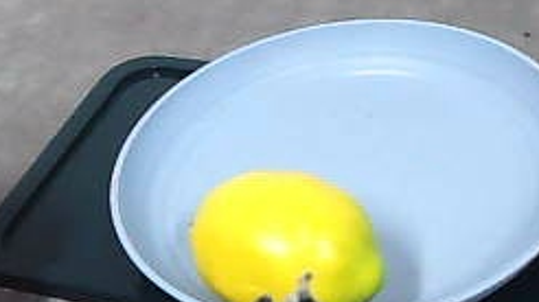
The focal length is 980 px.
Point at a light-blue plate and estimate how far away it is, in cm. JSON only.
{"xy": [450, 134], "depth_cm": 44.3}
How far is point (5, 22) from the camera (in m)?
0.61
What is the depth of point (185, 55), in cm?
54.9
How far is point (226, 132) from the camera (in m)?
0.46
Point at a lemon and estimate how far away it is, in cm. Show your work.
Pixel: (270, 228)
Opposite edges: (191, 236), (379, 249)
Apparent span = sqrt((379 - 191)**2 + (249 - 236)**2) = 188 px
Actual span ~ 6.9 cm
Depth = focal length * actual span / apparent span = 980 * 6.9 / 188 = 36.0 cm
